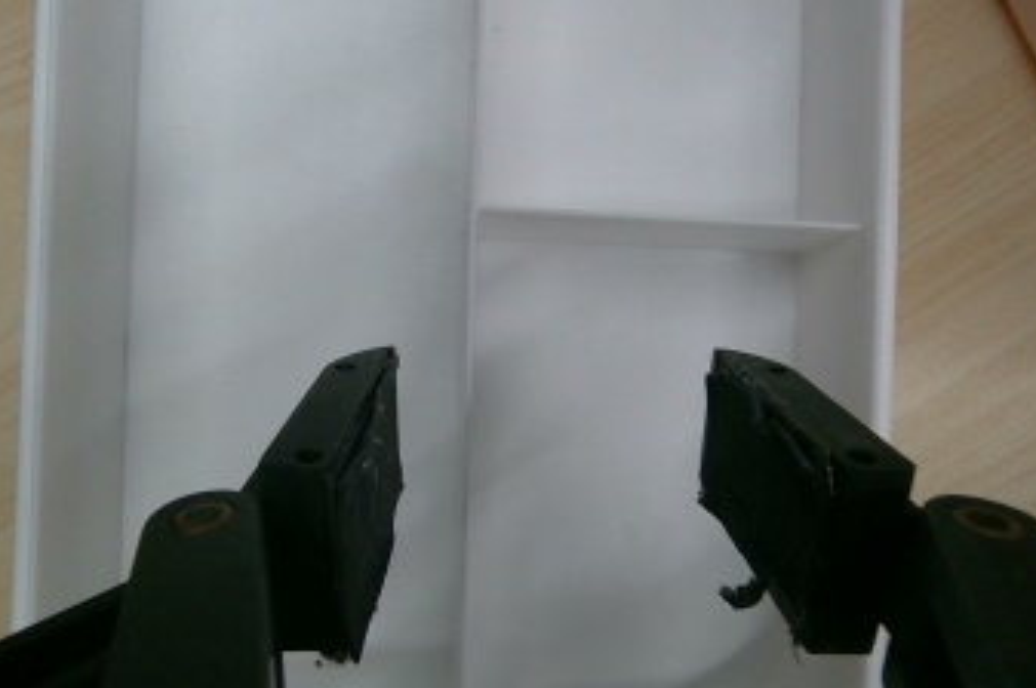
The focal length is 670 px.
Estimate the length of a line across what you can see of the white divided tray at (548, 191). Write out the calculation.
Actual size ~ 15.9 cm
Opposite edges: (27, 355), (891, 373)
Size in the image = sqrt((891 - 27)**2 + (373 - 355)**2) = 864 px
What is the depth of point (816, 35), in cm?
15.1
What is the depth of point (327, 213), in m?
0.146
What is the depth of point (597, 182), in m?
0.149
